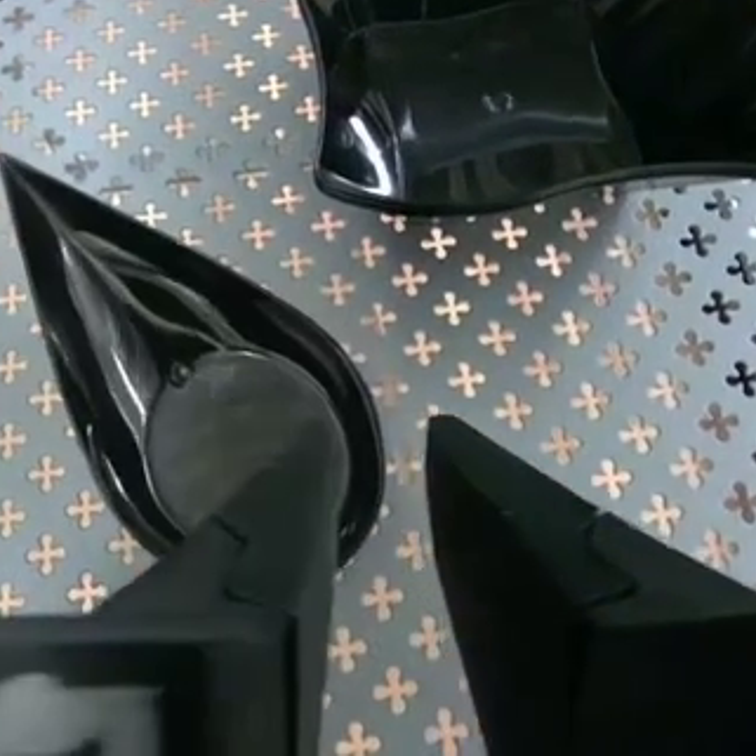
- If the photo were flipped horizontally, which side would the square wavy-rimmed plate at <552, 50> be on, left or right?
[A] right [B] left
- [B]
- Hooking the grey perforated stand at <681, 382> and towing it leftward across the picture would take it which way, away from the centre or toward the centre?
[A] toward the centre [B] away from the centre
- [A]
